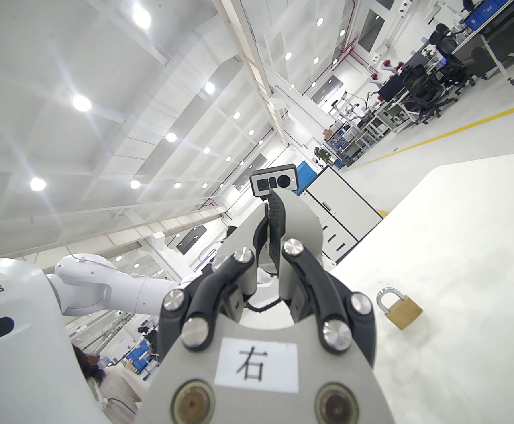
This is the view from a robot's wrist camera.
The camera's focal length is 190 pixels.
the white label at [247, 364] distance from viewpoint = 0.06 meters
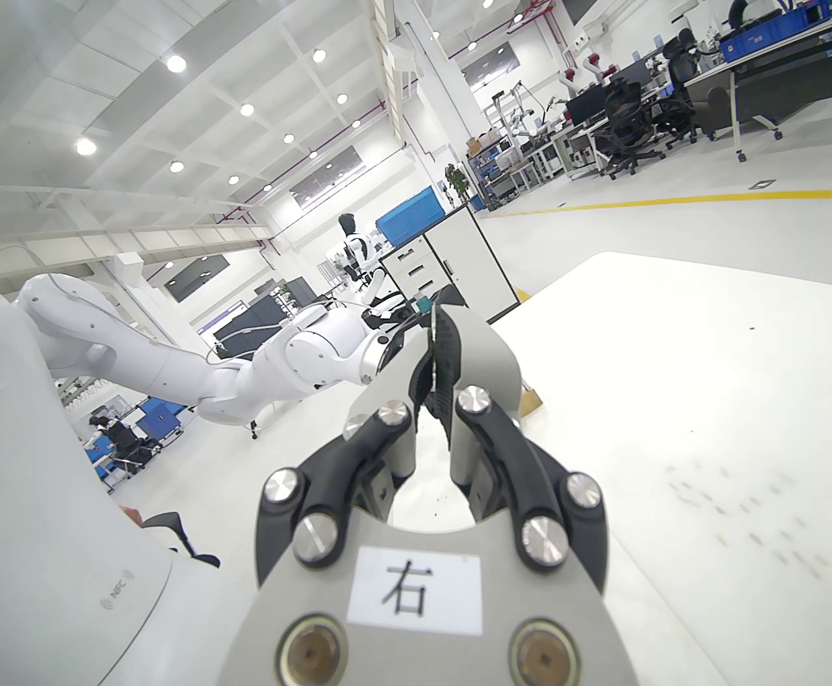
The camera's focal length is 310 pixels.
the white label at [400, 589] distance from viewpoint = 0.05 meters
